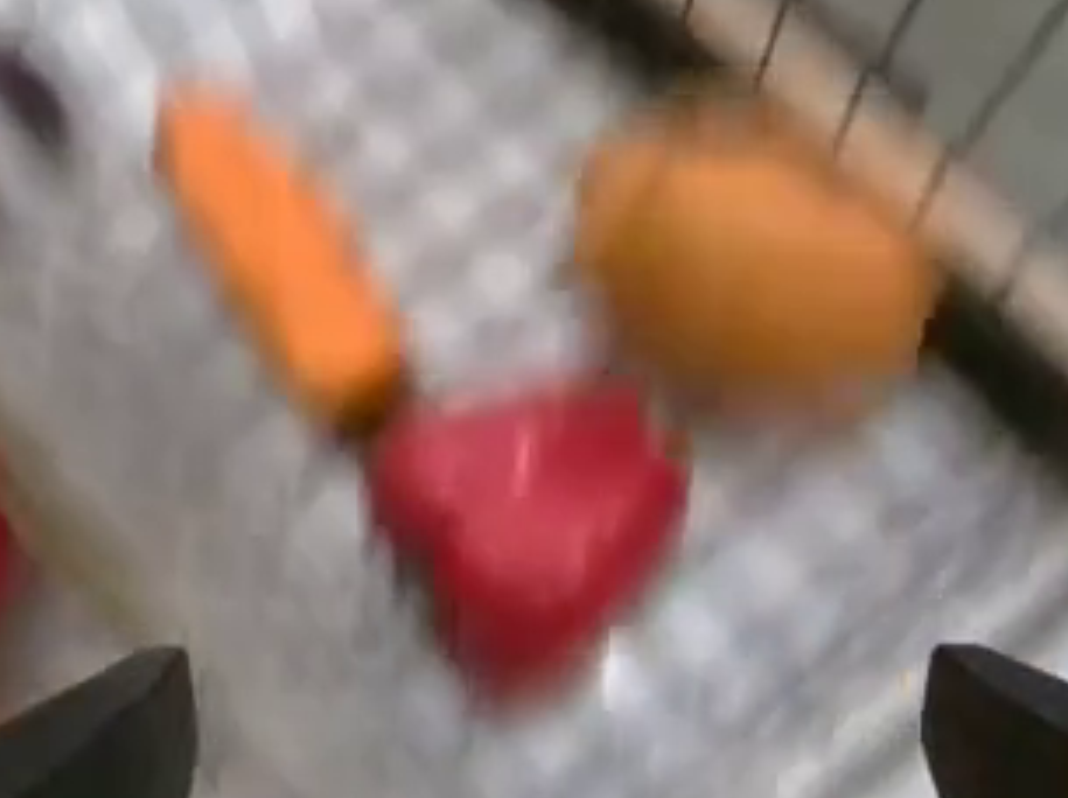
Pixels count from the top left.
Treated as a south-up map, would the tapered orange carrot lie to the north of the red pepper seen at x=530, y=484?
no
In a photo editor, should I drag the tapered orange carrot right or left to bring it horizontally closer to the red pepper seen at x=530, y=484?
right
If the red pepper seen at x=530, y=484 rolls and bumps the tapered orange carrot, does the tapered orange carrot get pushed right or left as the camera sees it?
left
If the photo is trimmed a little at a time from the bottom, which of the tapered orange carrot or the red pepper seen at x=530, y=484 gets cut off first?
the red pepper
